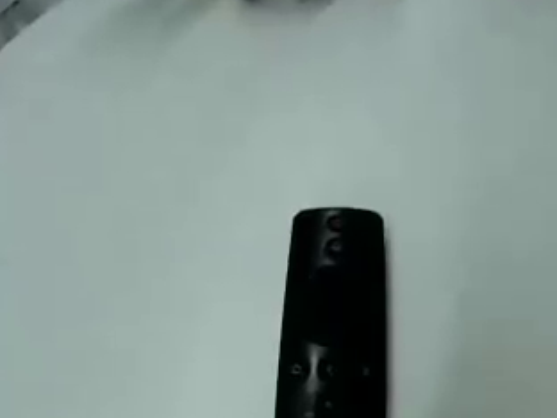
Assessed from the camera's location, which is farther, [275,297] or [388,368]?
[275,297]

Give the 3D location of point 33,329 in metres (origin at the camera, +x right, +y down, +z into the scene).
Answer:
(-0.136, 0.053, 0.167)

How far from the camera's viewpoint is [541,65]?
9.53 inches

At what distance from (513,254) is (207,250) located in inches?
5.51

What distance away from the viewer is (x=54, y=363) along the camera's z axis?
15.3 cm

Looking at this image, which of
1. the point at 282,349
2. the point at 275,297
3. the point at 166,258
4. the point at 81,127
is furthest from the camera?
the point at 81,127

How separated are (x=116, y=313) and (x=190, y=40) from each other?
0.25 m

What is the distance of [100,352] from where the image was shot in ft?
0.50

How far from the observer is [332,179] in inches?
7.29

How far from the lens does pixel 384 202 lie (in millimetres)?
172

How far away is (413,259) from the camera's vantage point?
15.2cm

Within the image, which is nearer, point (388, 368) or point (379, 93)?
point (388, 368)

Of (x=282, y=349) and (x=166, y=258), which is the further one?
(x=166, y=258)

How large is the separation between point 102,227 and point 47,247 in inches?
1.71

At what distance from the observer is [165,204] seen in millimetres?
195

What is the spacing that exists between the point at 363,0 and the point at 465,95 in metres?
0.17

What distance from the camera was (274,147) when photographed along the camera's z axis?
0.674ft

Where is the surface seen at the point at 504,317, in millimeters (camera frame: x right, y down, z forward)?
(93, 40, 130)

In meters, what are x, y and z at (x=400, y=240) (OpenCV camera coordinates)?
(0.053, 0.013, 0.159)

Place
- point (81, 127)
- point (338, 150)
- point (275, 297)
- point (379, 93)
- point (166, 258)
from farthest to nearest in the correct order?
point (81, 127), point (379, 93), point (338, 150), point (166, 258), point (275, 297)

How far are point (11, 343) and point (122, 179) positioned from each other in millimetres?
114

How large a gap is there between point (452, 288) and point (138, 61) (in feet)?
1.03

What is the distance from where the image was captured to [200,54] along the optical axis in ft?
0.96
